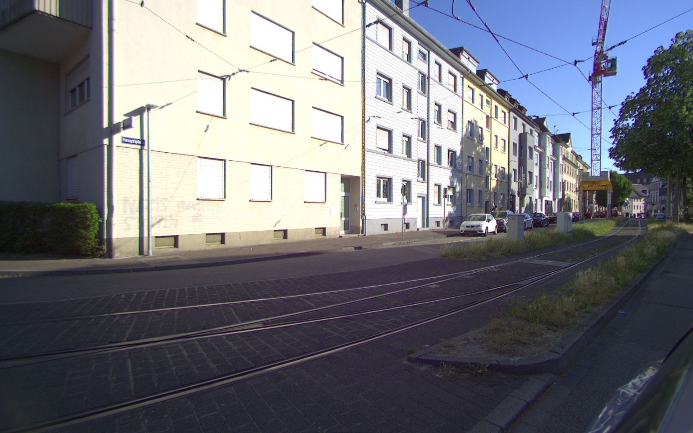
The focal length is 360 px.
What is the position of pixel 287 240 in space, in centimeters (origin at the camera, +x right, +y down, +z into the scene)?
(-244, 122, 1600)

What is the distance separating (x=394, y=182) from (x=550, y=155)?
151 feet

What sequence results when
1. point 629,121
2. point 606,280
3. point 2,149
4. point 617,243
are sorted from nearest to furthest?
1. point 606,280
2. point 2,149
3. point 617,243
4. point 629,121

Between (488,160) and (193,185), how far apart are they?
31884 mm

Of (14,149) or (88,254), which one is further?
(14,149)

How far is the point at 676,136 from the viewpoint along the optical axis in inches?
1279

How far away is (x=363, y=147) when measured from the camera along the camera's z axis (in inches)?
797

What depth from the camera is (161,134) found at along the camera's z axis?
11.8 metres

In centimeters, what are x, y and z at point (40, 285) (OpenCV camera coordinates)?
(-625, 146, 742)

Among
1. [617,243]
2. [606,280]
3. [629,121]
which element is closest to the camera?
[606,280]

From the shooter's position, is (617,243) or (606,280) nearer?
(606,280)

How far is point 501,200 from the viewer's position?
40.1m

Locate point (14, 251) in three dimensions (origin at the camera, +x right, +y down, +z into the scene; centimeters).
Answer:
(-1049, 121, 1148)

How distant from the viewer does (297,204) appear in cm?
1649

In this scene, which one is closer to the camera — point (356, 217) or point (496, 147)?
point (356, 217)

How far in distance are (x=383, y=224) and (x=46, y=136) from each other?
54.3 ft

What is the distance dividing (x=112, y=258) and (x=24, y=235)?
3243 mm

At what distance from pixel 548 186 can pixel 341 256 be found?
177ft

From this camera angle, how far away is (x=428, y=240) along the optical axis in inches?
764

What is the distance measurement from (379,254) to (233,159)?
6603 mm

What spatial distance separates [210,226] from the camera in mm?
13190

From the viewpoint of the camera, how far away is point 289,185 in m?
16.1

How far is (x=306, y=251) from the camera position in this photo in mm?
13495
